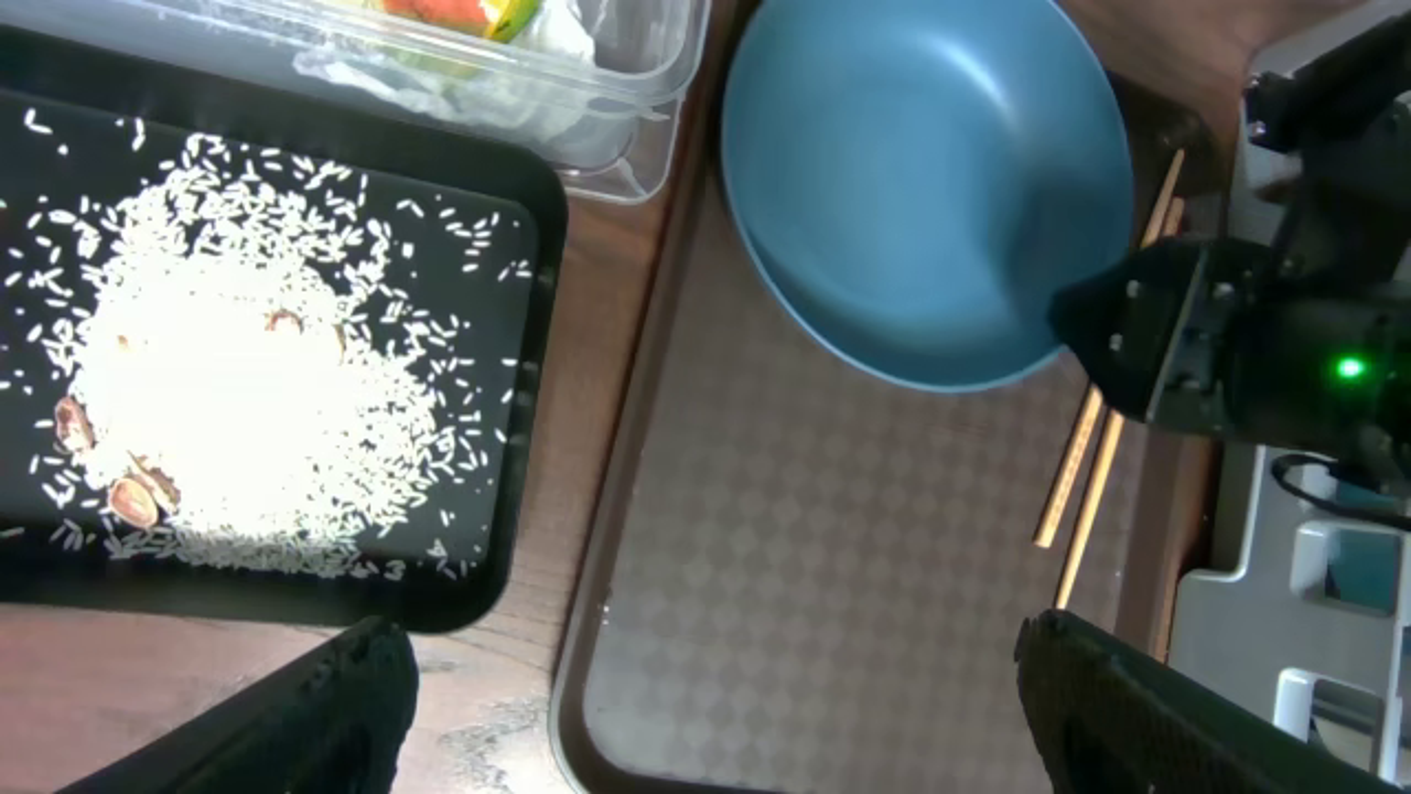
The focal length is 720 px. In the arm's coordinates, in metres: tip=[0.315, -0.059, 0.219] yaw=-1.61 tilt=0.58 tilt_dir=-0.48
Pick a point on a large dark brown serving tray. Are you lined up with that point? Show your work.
Large dark brown serving tray: pixel (84, 87)
Spot straight below the gripper: (564, 505)
Gap right in the image ≈ -0.182 m
Gap up in the image ≈ 0.157 m
Image right, in the arm's axes = (cos(yaw), sin(yaw)) = (cos(-1.61), sin(-1.61)) = (-0.039, -0.999)
Image up, in the arm's axes = (-sin(yaw), cos(yaw)) = (0.999, -0.039)
Move = gap right × image right + gap up × image up = -0.182 × (-0.039, -0.999) + 0.157 × (0.999, -0.039) = (0.164, 0.176) m
New position = tip + move = (0.315, -0.059) + (0.164, 0.176) = (0.479, 0.117) m
Length of the move = √(0.164² + 0.176²) = 0.241 m
Lined up (within 0.02 m)? 0.241 ≥ 0.02, so no
